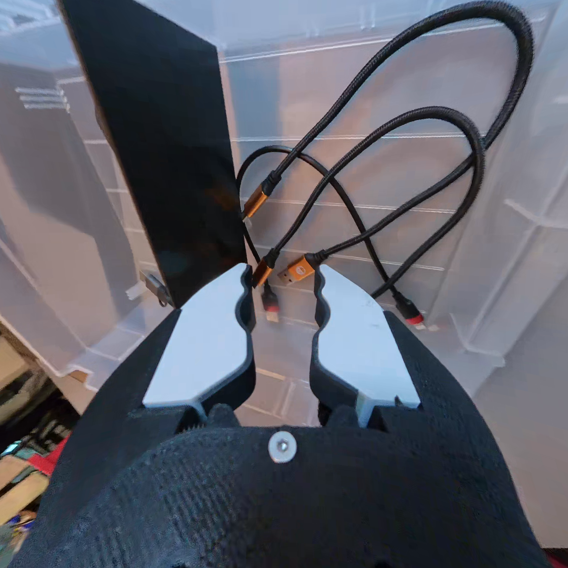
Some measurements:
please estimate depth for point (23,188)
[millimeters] Depth: 158 mm.
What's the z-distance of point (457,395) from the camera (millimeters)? Maybe 64 mm.
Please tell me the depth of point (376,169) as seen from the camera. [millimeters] 126 mm.
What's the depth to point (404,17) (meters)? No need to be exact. Estimated at 0.10 m.
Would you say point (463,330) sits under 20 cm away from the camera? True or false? true
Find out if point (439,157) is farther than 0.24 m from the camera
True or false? false
